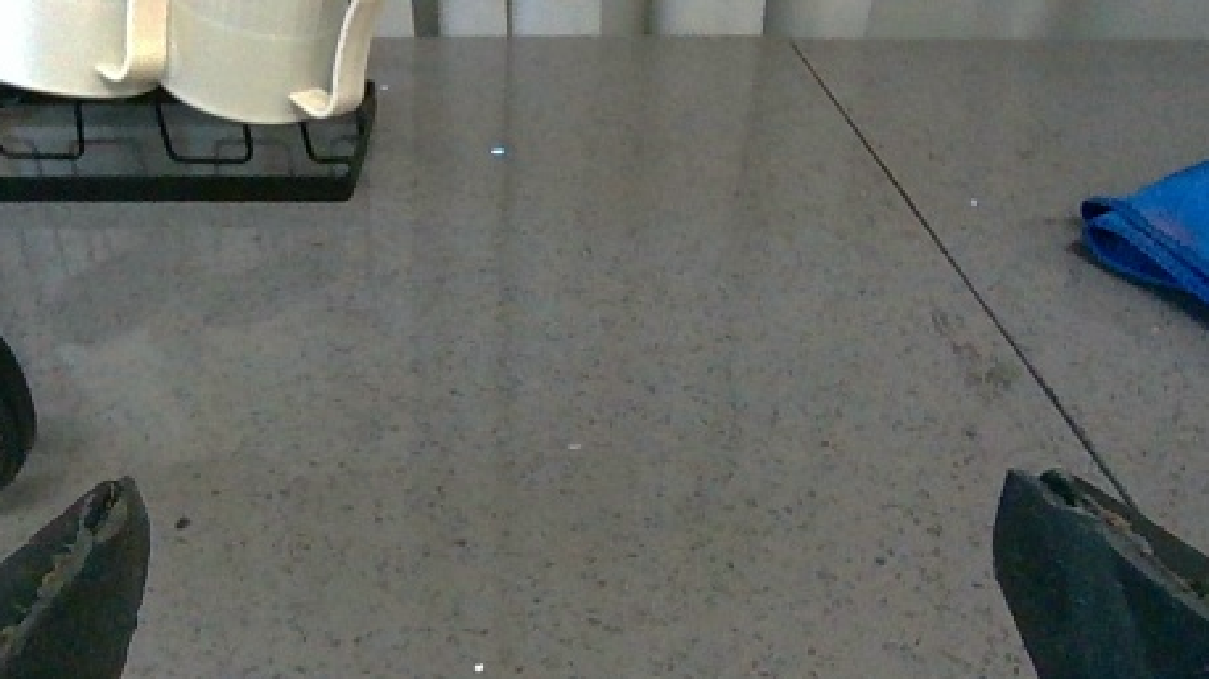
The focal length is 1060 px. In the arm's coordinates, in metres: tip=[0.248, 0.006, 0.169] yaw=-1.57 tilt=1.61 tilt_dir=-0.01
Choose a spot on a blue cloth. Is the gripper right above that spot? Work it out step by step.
Blue cloth: pixel (1207, 231)
Where the gripper would land: below the image
Gap right in the image ~ 0.278 m
Gap up in the image ~ 0.283 m
Image right, in the arm's axes = (cos(yaw), sin(yaw)) = (cos(-1.57), sin(-1.57)) = (0.001, -1.000)
Image up, in the arm's axes = (-sin(yaw), cos(yaw)) = (1.000, 0.001)
Move = gap right * image right + gap up * image up = 0.278 * (0.001, -1.000) + 0.283 * (1.000, 0.001) = (0.283, -0.278) m
Target = tip + move = (0.248, 0.006) + (0.283, -0.278) = (0.531, -0.272) m
Distance to move = sqrt(0.283**2 + (-0.278)**2) = 0.397 m
Lined up (within 0.02 m)? 0.397 >= 0.02, so no
